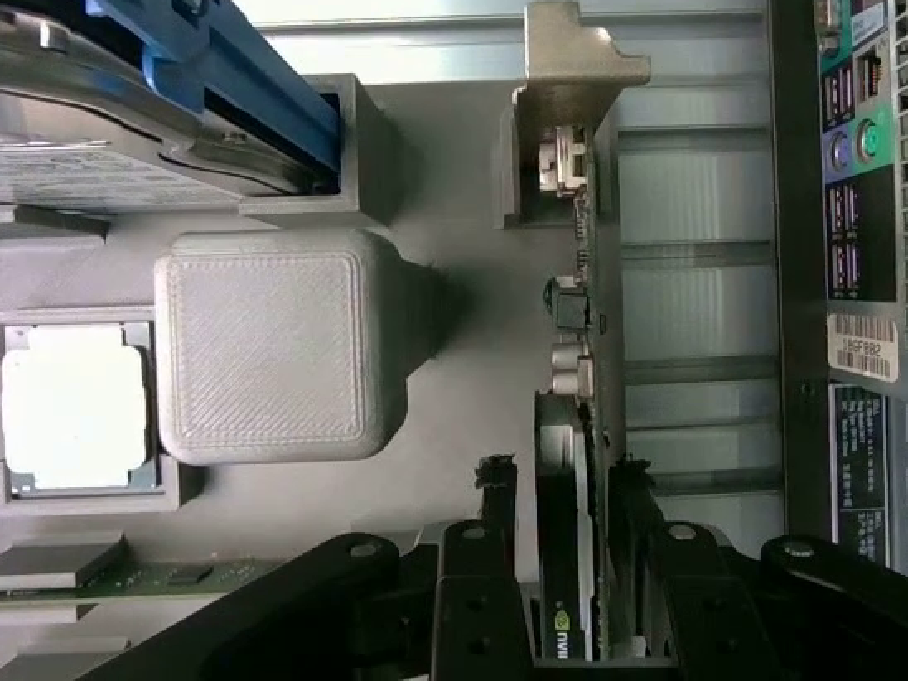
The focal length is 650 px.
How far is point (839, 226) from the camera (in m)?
0.20
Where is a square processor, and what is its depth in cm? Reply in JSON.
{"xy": [75, 415], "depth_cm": 19.7}
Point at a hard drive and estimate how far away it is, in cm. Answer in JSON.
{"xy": [98, 168], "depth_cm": 13.2}
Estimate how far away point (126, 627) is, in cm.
21.4
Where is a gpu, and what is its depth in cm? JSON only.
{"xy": [584, 381], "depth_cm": 14.7}
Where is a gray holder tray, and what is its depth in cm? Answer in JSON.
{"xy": [446, 217], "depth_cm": 21.6}
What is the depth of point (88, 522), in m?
0.21
